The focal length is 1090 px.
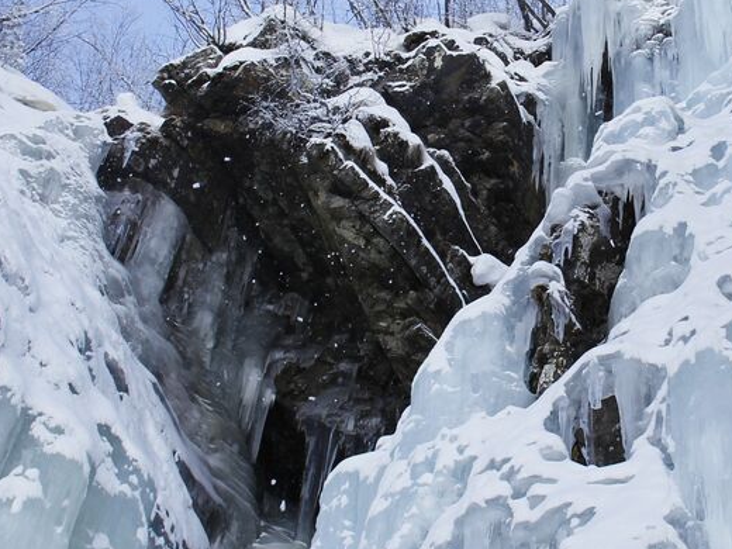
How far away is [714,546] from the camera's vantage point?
677 centimetres

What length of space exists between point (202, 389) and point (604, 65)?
21.1 ft

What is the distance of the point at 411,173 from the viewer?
41.4 feet

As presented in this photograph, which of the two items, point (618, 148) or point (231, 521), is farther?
point (231, 521)

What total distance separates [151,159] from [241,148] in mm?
1545

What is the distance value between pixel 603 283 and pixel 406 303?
10.6 ft

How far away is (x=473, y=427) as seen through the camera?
886 centimetres

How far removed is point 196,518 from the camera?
11.9m

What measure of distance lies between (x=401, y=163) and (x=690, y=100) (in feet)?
11.1

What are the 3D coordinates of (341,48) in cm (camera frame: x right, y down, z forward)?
(-28, -292, 1417)

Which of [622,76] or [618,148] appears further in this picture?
[622,76]

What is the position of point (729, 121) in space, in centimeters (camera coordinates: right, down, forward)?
(345, -145, 994)

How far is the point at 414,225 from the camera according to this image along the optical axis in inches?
486

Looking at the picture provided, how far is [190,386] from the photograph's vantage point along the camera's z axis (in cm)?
1405

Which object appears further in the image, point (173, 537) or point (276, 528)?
point (276, 528)

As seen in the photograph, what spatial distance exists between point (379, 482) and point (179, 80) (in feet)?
21.8

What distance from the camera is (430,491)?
8.55 metres

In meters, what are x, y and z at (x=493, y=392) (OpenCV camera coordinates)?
(1.10, 1.00, 9.25)

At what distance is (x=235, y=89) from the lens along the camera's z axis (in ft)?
43.9

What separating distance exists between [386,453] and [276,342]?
5.21 meters

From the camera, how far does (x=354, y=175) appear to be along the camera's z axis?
12.4 meters
